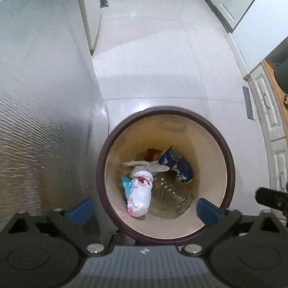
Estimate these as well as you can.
The longest measurement of the crushed blue can at [178, 166] is around 10.1 centimeters.
In this photo, of the silver quilted panel at [23, 110] and the crushed blue can at [178, 166], the one closer to the camera is the silver quilted panel.
The actual distance between the crushed blue can at [178, 166] and the teal wrapper at [126, 185] is close to 14.0 centimeters.
